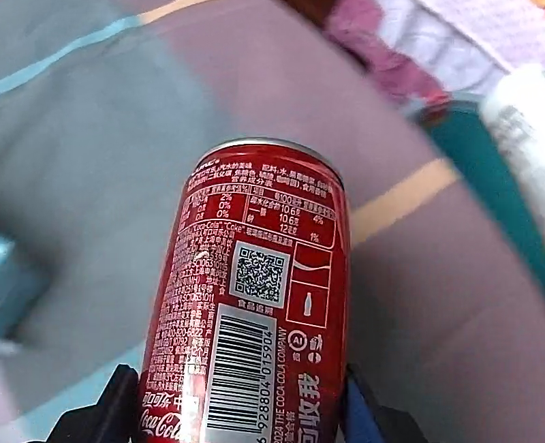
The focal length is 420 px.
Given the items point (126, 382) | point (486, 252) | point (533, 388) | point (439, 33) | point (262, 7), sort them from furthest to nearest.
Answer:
1. point (439, 33)
2. point (262, 7)
3. point (486, 252)
4. point (533, 388)
5. point (126, 382)

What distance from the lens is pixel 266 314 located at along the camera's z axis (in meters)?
0.101

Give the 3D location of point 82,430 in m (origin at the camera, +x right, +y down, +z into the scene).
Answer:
(-0.040, 0.044, 0.074)

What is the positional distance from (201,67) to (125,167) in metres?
0.084

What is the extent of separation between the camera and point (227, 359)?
3.66 inches

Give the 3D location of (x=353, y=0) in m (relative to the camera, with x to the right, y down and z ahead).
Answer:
(0.139, -0.366, 0.615)

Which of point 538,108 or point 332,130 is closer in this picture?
point 538,108

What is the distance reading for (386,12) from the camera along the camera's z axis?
0.540m

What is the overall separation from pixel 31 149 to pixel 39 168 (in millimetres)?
16

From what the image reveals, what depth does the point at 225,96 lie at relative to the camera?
228mm

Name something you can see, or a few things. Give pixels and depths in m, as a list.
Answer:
- table (83,155): 0.201 m
- Coca-Cola can (253,305): 0.101 m

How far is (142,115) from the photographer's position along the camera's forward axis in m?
0.216

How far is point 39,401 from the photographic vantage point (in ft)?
0.460

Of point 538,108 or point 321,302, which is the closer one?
point 321,302

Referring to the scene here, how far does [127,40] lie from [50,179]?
0.381 ft

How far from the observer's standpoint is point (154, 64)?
0.782 ft

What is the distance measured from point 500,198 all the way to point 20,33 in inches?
18.97

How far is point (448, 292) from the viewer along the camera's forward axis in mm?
183
